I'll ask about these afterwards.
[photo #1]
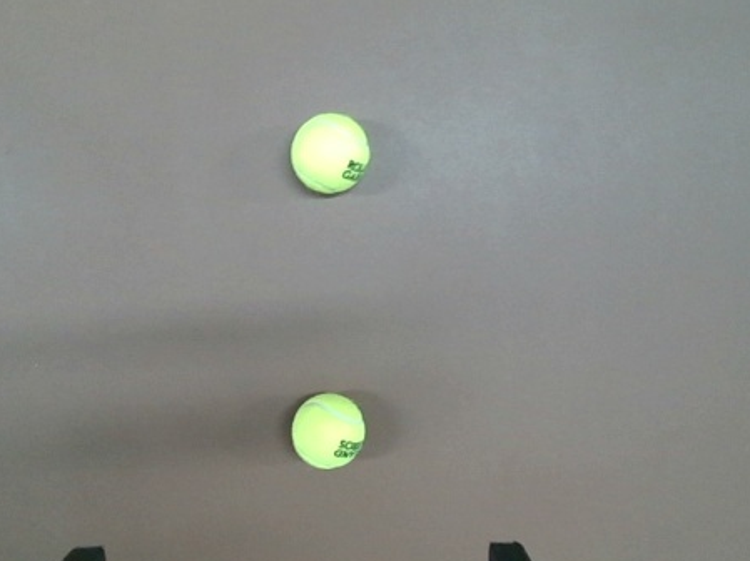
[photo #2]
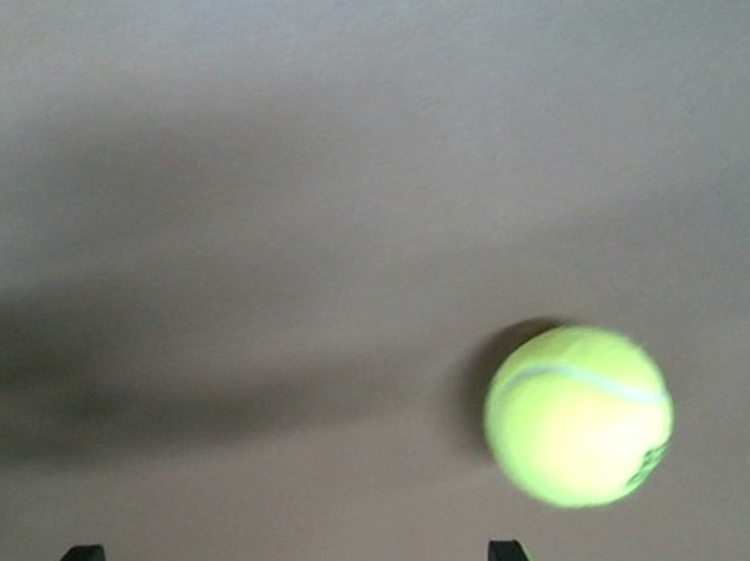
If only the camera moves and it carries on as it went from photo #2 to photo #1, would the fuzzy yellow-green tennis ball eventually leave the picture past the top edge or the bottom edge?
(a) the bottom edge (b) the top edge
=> b
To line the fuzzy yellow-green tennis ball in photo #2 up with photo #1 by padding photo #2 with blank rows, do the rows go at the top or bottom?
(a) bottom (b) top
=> a
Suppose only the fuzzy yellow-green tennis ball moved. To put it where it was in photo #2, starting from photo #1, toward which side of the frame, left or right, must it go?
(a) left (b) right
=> b
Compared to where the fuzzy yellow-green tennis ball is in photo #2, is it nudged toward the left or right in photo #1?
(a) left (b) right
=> a
